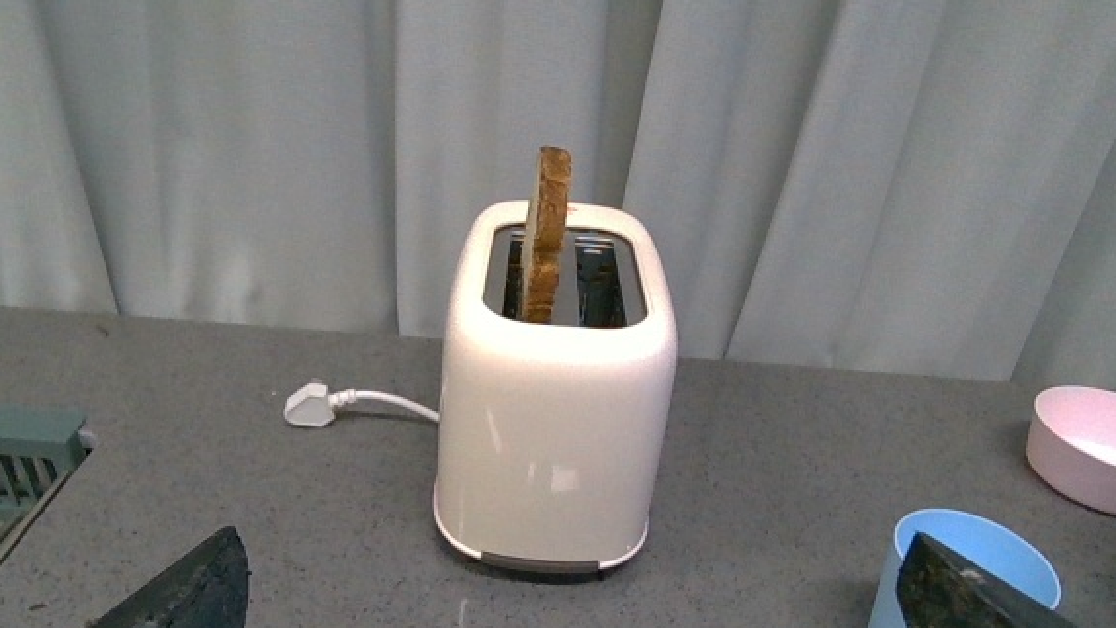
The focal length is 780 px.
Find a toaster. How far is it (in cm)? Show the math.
Pixel: (556, 415)
Endpoints: (442, 380), (668, 396)
Size in the image = sqrt((668 - 442)^2 + (396 - 380)^2) = 227 px
True size: about 12.2 cm
Distance from the camera = focal length * true size / size in the image = 780 * 12.2 / 227 = 41.9 cm
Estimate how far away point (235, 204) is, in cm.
68.3
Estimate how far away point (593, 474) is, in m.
0.43
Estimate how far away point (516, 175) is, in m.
0.64
